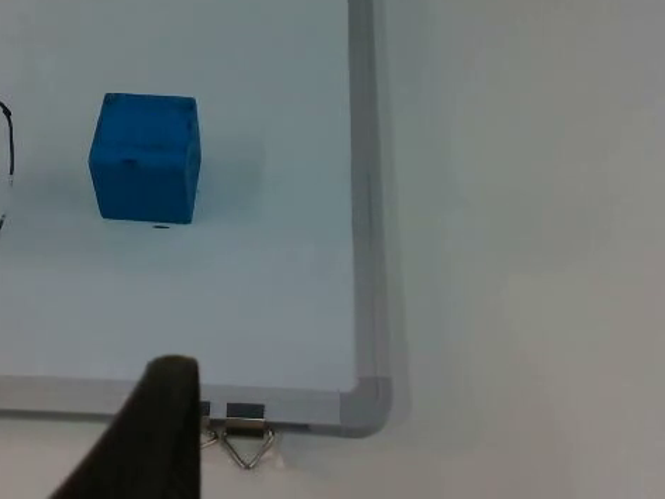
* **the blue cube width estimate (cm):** 5.9
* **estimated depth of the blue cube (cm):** 42.9
